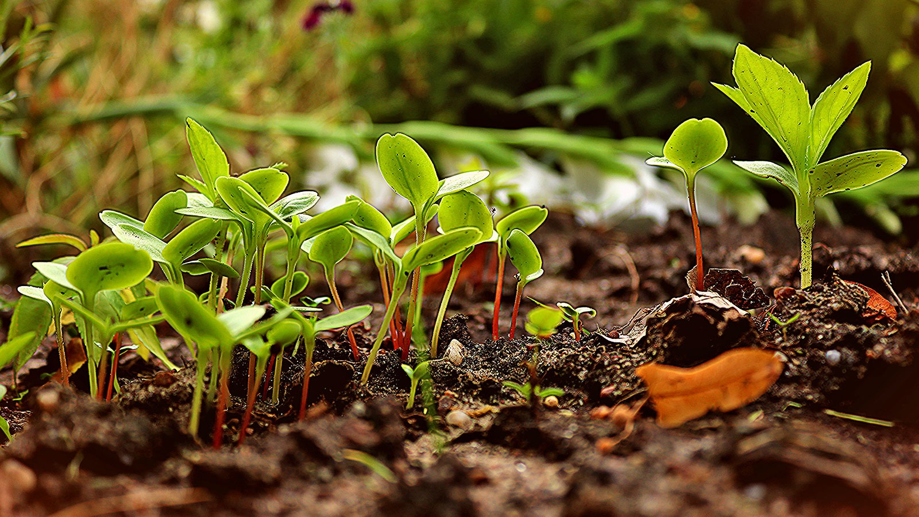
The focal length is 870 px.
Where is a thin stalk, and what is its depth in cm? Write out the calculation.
Pixel: (414, 285)
Endpoints: (405, 359), (422, 209)
Span in pixels = √((422 - 405)² + (359 - 209)²) = 151 px
Real span ≈ 4.1 cm
Depth = focal length × real span / span in pixels = 870 × 4.1 / 151 = 23.6 cm
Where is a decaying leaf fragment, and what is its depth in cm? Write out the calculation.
Pixel: (709, 385)
Endpoints: (652, 397), (782, 366)
Span in pixels = √((782 - 652)² + (397 - 366)²) = 134 px
Real span ≈ 3.0 cm
Depth = focal length × real span / span in pixels = 870 × 3.0 / 134 = 19.5 cm
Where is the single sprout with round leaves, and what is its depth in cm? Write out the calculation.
Pixel: (689, 161)
Endpoints: (693, 119), (697, 290)
Span in pixels = √((697 - 693)² + (290 - 119)²) = 171 px
Real span ≈ 4.4 cm
Depth = focal length × real span / span in pixels = 870 × 4.4 / 171 = 22.4 cm
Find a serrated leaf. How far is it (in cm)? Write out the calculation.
Pixel: (775, 102)
Endpoints: (742, 45), (805, 166)
Span in pixels = √((805 - 742)² + (166 - 45)²) = 136 px
Real span ≈ 3.5 cm
Depth = focal length × real span / span in pixels = 870 × 3.5 / 136 = 22.4 cm
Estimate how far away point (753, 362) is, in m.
0.192
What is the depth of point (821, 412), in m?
0.210
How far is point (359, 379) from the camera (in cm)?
23.3
